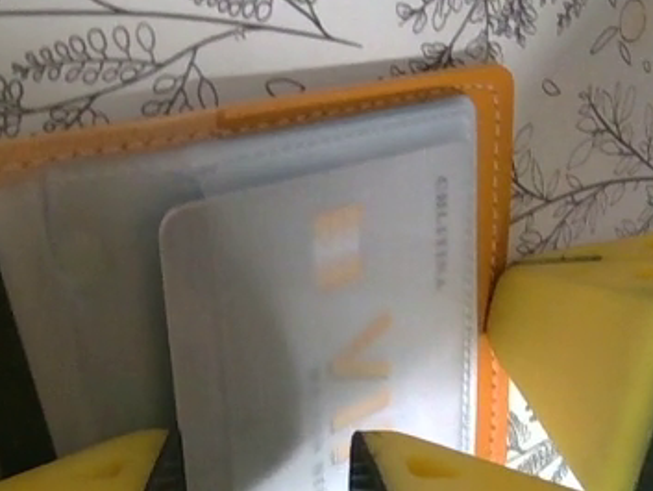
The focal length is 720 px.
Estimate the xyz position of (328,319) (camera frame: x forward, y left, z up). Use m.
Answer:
(0.101, 0.000, -0.010)

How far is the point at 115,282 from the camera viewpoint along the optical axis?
3.25 inches

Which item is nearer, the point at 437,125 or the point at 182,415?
the point at 182,415

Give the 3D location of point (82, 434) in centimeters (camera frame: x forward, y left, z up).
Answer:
(8.5, 2.9, -2.3)

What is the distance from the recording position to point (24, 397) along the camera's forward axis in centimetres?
8.0

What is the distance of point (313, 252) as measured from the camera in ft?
0.317

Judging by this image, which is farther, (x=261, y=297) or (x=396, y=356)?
(x=396, y=356)

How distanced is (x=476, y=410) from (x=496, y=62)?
6.5cm

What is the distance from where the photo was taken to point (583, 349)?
0.111m

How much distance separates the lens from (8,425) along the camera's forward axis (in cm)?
7.9

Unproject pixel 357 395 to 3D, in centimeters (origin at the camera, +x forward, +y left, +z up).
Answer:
(10.9, -0.4, -2.2)

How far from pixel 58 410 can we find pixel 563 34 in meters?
0.110

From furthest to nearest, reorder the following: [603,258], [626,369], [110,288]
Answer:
[603,258] → [626,369] → [110,288]

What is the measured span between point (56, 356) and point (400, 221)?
52 millimetres

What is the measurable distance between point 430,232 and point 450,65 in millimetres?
29

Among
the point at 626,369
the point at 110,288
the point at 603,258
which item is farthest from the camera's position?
the point at 603,258

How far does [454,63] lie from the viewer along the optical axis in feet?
0.399

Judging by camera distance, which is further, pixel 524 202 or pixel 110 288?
pixel 524 202

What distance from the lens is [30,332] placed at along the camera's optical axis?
0.078 meters

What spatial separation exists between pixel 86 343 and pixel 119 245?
12 millimetres

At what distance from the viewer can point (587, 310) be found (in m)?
0.110

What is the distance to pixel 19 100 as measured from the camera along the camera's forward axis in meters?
0.079

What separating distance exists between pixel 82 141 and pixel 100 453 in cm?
3.6
